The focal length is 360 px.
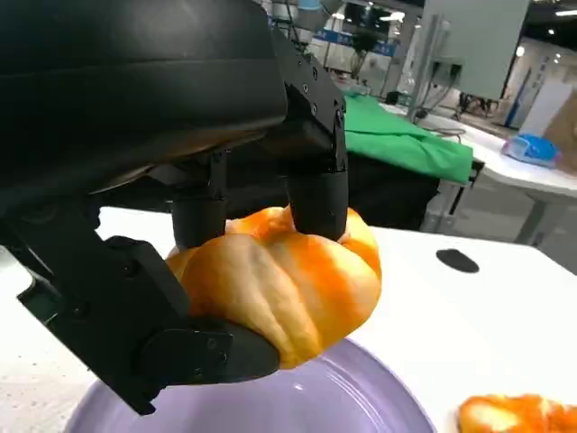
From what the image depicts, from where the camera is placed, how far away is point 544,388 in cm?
29.7

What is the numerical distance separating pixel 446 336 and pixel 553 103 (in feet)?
19.056

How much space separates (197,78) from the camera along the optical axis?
0.067 m

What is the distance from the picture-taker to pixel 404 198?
0.753m

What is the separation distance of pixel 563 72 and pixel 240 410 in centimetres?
593.3

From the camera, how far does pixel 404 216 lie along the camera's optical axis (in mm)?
770

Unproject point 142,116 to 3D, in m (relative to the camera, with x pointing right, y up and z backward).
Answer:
(-0.026, 0.017, -0.060)

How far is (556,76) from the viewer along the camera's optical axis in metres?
4.616

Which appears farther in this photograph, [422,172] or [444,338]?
[422,172]

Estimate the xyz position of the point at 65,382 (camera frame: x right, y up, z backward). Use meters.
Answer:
(-0.143, -0.104, -0.220)

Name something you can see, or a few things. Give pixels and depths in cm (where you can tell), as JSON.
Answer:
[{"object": "purple plate", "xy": [297, 400], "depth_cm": 23.6}, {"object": "bread", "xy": [279, 290]}]

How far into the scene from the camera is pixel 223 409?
0.726ft

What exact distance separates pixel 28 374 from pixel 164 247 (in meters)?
0.177

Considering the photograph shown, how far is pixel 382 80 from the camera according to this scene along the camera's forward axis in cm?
387.8

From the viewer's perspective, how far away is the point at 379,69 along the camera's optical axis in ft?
12.606

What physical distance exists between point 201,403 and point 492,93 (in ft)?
3.653

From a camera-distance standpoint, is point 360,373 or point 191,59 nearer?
point 191,59

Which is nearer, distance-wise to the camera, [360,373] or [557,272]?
[360,373]
